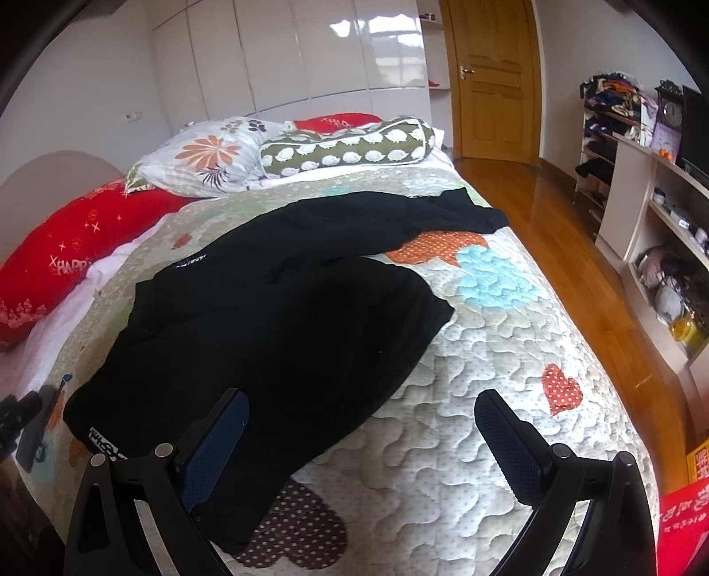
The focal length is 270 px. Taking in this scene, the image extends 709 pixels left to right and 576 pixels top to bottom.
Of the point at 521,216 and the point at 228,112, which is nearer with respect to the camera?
the point at 521,216

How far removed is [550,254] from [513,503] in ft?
4.527

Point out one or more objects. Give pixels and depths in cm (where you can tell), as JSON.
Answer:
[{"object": "spotted green bolster", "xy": [350, 146], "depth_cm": 53.1}, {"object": "black pants", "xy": [283, 319], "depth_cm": 20.0}, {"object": "patchwork quilt", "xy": [487, 363], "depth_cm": 18.4}, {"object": "door", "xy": [492, 75]}, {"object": "red pillow", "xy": [66, 261]}]

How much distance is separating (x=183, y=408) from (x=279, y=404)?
3.23 inches

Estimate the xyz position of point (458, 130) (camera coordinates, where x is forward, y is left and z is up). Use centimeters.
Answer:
(208.6, -99.5, 178.4)

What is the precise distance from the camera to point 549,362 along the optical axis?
0.176 metres

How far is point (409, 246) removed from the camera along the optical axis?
0.920 ft

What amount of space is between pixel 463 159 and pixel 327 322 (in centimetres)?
278.1

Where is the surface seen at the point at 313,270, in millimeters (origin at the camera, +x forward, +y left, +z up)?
(235, 37, 38)

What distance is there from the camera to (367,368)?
17.1 centimetres

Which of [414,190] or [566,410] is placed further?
[414,190]

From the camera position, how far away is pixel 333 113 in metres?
1.607

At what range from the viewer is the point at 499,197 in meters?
1.578

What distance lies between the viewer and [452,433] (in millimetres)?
153

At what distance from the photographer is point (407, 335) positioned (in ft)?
0.583

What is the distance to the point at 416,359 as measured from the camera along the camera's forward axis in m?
0.175

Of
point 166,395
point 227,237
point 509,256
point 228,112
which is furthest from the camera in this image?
point 228,112

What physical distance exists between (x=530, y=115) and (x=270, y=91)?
97.28 inches
